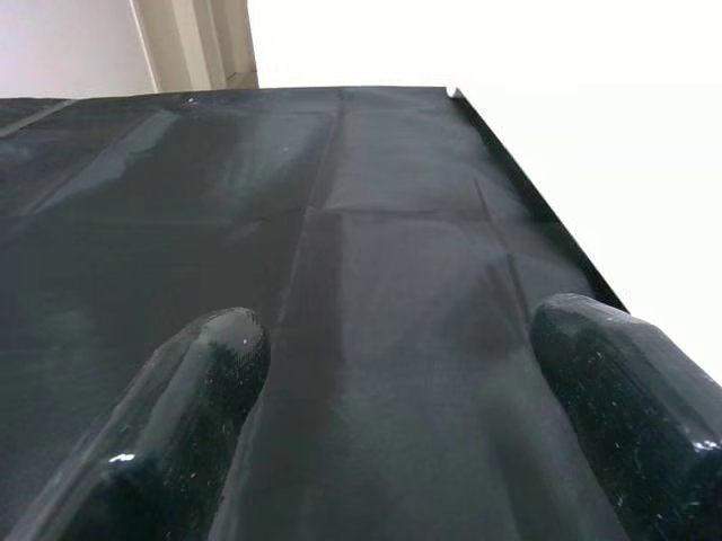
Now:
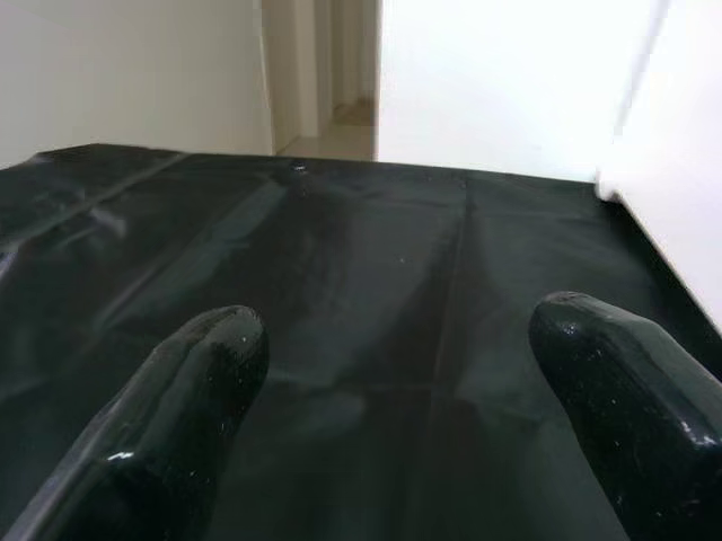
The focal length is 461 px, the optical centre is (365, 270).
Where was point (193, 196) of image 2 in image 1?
[91, 127]
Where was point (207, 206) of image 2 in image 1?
[106, 133]
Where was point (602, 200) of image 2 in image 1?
[450, 97]
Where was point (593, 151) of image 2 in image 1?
[440, 57]
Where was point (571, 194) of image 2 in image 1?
[427, 95]
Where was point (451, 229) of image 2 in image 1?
[326, 126]
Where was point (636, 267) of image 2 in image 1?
[472, 134]
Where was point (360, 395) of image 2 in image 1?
[254, 222]
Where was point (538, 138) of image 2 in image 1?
[394, 50]
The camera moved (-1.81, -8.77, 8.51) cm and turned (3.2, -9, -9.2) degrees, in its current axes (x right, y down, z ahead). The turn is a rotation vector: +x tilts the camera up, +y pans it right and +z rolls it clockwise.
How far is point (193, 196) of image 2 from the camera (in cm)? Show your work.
In image 1: (91, 127)
Lens distortion: small
Without the rotation = (91, 127) rotated by (-3.2, 9, 9.2) degrees = (206, 131)
Shift in y = 131 − 196 = -65 px
Pixels from centre = 131 − 270 = -139 px
Depth = (focal length × move down − pixels from centre × move ahead) / shift = (461 × (-8.77) − (-139) × 8.51) / (-65) = (-4042.97 − (-1182.89)) / (-65) = -2860.08 / (-65) = 44.0 cm
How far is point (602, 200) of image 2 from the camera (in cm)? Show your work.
In image 1: (450, 97)
Lens distortion: small
Without the rotation = (450, 97) rotated by (-3.2, 9, 9.2) degrees = (551, 140)
Shift in y = 140 − 200 = -60 px
Pixels from centre = 140 − 270 = -130 px
Depth = (focal length × move down − pixels from centre × move ahead) / shift = (461 × (-8.77) − (-130) × 8.51) / (-60) = (-4042.97 − (-1106.3)) / (-60) = -2936.67 / (-60) = 48.9 cm
